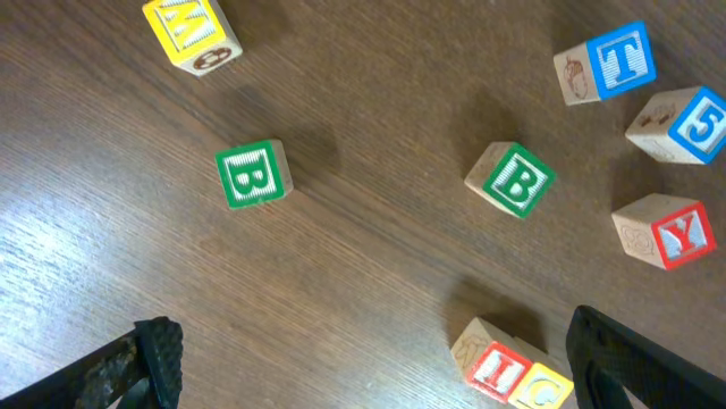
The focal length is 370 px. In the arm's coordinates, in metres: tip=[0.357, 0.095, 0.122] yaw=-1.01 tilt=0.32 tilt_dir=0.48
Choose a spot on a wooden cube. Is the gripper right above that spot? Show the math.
Wooden cube: at (676, 131)
Spot straight below the gripper: (356, 230)
Error right in the image: about 0.167 m
Error up in the image: about 0.061 m
Image right, in the arm's axes = (cos(yaw), sin(yaw)) = (cos(-1.01), sin(-1.01)) = (0.532, -0.847)
Image up, in the arm's axes = (-sin(yaw), cos(yaw)) = (0.847, 0.532)
Move = error right * image right + error up * image up = 0.167 * (0.532, -0.847) + 0.061 * (0.847, 0.532) = (0.141, -0.109) m
Goal = tip + move = (0.357, 0.095) + (0.141, -0.109) = (0.498, -0.014) m
Length of the move = sqrt(0.141^2 + (-0.109)^2) = 0.178 m
Lined up (within 0.02 m)? 0.178 >= 0.02, so no
